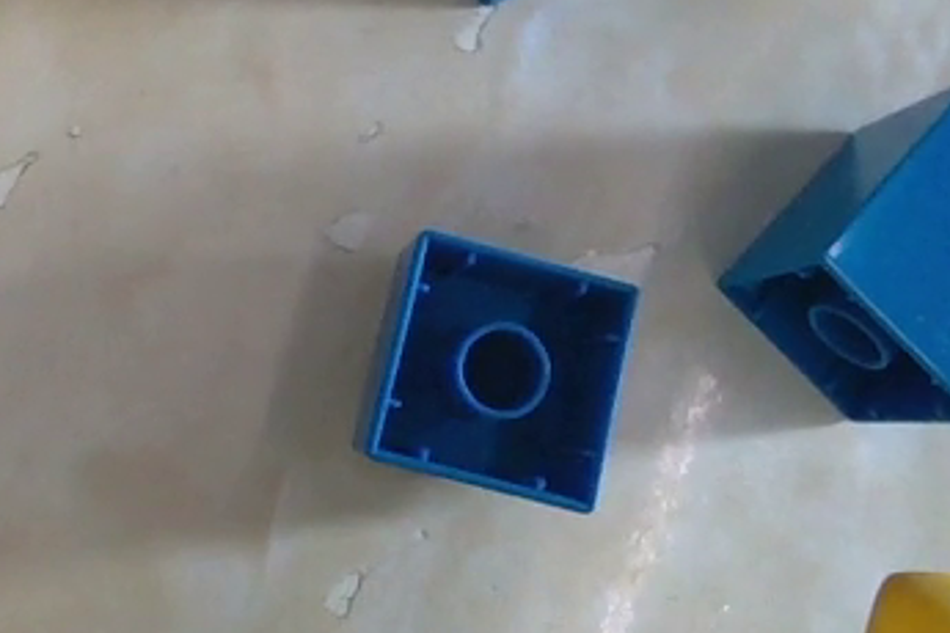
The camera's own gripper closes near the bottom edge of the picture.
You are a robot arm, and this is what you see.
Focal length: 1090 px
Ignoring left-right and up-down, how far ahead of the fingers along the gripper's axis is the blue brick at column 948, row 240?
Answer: Looks like 0.062m.
